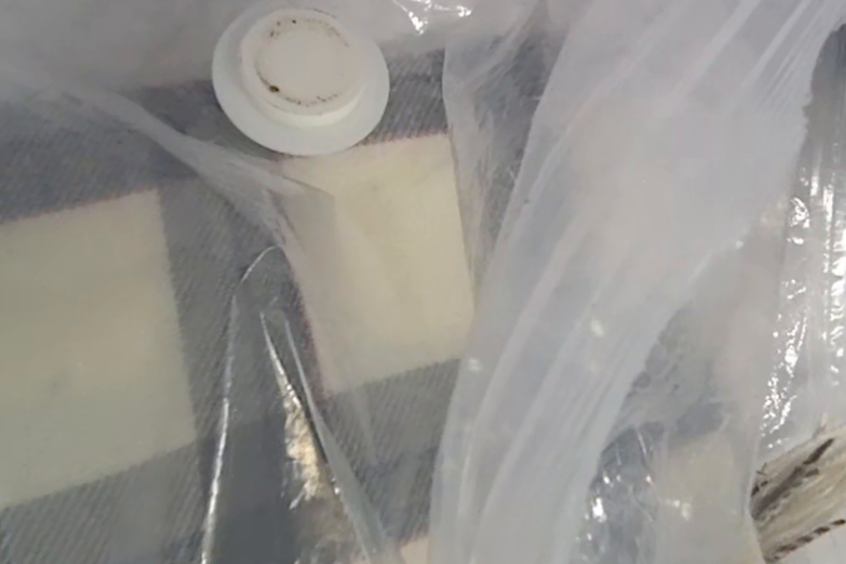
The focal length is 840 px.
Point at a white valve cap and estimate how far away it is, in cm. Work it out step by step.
Position in the image: (301, 71)
Opposite edges: (213, 81), (388, 81)
Apparent span = 388 − 213 = 175 px
Actual span ≈ 6.8 cm
Depth = focal length × actual span / apparent span = 840 × 6.8 / 175 = 32.6 cm
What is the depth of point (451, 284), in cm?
35.0
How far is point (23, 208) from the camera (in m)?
0.304
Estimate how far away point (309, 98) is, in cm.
32.9
